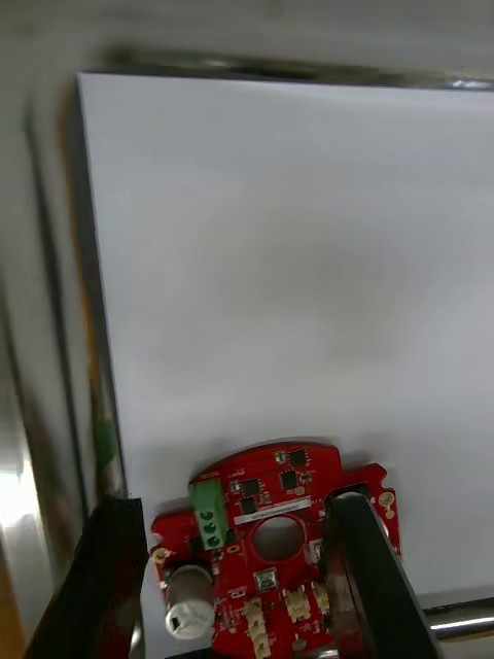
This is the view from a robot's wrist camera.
Q: Can you tell how far point (54, 274) is from the camera (mm)? Digits only.
A: 109
Q: Find the depth of point (149, 541). Answer in mm. Digits only.
A: 143
Q: Estimate depth: point (157, 414). Answer in mm. Digits only.
A: 129
Q: Estimate the camera's range to point (358, 460). Answer in mm. Digits only.
A: 147
Q: How distant is point (312, 41) from point (190, 35) (mm)? Digits only.
A: 31
Q: depth of point (163, 507)
Answer in mm. Digits only.
A: 141
